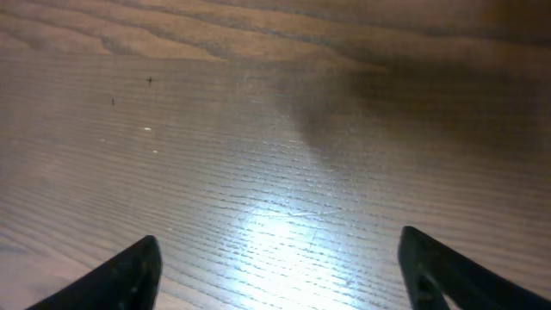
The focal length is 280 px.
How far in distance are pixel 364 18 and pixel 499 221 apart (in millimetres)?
132

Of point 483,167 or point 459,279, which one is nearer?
point 459,279

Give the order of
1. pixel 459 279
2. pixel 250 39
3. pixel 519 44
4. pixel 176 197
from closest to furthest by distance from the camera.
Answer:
pixel 459 279 < pixel 519 44 < pixel 250 39 < pixel 176 197

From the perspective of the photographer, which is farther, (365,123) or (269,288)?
(269,288)

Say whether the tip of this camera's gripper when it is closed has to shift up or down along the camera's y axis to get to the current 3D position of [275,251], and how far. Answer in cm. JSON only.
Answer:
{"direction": "down", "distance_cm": 2.9}

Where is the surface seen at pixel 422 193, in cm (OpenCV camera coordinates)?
(8.4, 2.2, 15.6)

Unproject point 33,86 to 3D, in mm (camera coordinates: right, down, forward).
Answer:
(-206, -58, 238)

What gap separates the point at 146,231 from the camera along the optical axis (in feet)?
0.697

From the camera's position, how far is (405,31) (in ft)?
0.501

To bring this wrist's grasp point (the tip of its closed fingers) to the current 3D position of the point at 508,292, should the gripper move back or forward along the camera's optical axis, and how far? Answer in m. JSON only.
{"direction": "back", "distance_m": 0.038}

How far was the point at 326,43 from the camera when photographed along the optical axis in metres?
0.166

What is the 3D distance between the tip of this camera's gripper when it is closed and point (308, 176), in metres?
0.085

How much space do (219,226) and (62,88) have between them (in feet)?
0.576

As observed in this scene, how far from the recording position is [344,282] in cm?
17.2

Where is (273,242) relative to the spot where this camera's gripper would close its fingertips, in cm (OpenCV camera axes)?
(0.0, 2.3, 8.9)

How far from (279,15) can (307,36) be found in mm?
23

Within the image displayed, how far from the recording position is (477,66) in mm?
144

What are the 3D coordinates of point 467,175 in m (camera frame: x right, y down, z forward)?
(0.105, 0.012, 0.149)

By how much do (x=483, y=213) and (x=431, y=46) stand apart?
9.4 cm

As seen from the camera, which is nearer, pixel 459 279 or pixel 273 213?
pixel 459 279

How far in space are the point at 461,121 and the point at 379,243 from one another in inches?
3.19

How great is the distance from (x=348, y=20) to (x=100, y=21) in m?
0.185

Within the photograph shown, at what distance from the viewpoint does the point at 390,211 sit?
161 mm

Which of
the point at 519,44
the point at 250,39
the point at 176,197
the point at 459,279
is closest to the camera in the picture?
the point at 459,279

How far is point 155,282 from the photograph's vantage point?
0.304ft

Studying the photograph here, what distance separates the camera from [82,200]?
0.230 meters

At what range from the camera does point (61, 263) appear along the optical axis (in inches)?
9.52
